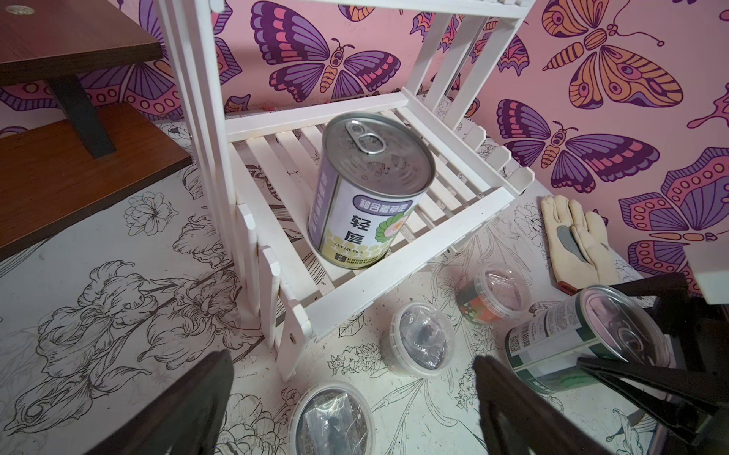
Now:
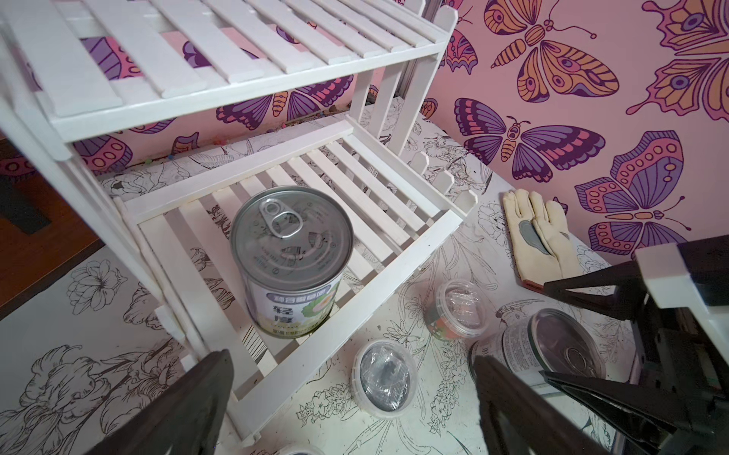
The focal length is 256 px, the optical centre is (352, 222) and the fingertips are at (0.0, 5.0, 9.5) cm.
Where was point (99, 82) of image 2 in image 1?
out of view
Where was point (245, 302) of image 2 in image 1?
[307, 230]
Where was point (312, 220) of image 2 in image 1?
[394, 145]
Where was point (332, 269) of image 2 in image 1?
[414, 187]
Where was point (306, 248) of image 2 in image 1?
[390, 166]
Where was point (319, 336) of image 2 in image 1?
[378, 270]
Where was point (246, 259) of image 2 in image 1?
[337, 162]
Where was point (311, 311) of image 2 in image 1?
[383, 233]
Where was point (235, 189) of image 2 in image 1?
[297, 135]
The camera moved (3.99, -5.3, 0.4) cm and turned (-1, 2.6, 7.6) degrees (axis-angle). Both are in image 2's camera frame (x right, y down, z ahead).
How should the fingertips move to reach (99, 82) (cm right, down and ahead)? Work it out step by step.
Same point in image 1: out of view, so can't triangulate
Depth by eye ≈ 10.1 cm
Right of the camera ≈ -10.0 cm
Down from the camera ≈ -5.2 cm
From the fingertips = (right, down, depth) - fingertips = (-10.0, -5.2, 10.1) - (0.0, 5.0, 9.5) = (-10.0, -10.2, 0.6) cm
Between the fingers? no
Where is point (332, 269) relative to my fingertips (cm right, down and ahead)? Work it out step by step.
Same point in image 1: (414, 187)
Lens distortion: small
Without the rotation = (414, 187) rotated by (1, -2.6, -7.6) degrees = (397, 176)
Parallax in y = 176 - 269 = -93 px
Pixels from centre = 176 - 222 = -46 px
Depth = (focal length · move down - pixels from centre · move ahead) / parallax = (256 · (-5.3) - (-46) · 0.4) / (-93) = (-1356.8 - (-18.4)) / (-93) = -1338.4 / (-93) = 14.4 cm
Right of the camera ≈ -1.2 cm
Down from the camera ≈ 2.5 cm
From the fingertips = (right, down, depth) - fingertips = (-1.2, 2.5, 14.4) - (0.0, 5.0, 9.5) = (-1.2, -2.5, 4.9) cm
Between the fingers? no
